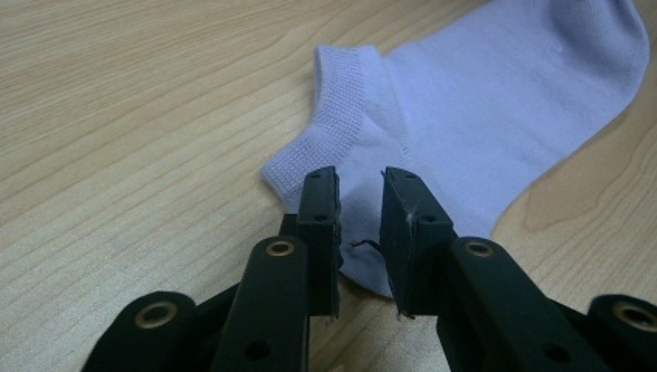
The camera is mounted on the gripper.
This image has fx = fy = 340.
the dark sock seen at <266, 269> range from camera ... not in this picture
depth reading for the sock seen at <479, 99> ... 5.6 in
